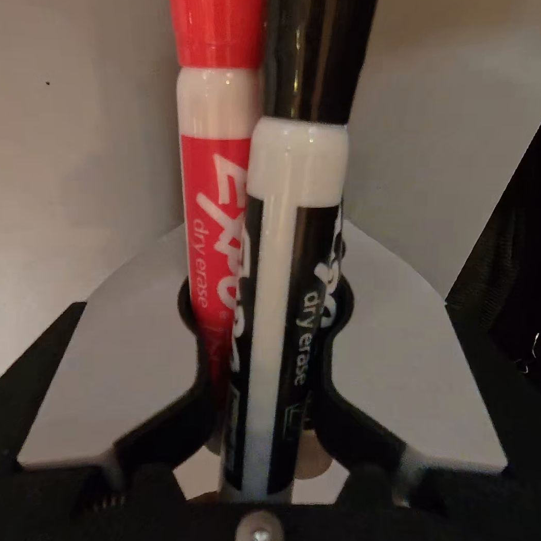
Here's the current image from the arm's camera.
Q1. Estimate how far pixel x=242, y=0 lies from pixel x=29, y=315 in the physical scene. Roughly is fine.
A1. 13 cm

Q2. Check the photo: how much farther is pixel x=29, y=315 than pixel x=19, y=488? Roughly is fine.
A2. 9 cm

Q3. Depth estimate for pixel x=138, y=413, please. Roughly is fine.
A3. 7 cm

Q4. Pixel x=332, y=497 vs pixel x=242, y=0: is the first one nearer the camera?
A4. No

Q5. Compute the depth of pixel x=88, y=366 in camera coordinates. Roughly is fine.
A5. 8 cm

Q6. Is pixel x=264, y=299 more than 11 cm from where the picture was taken?
A6. No

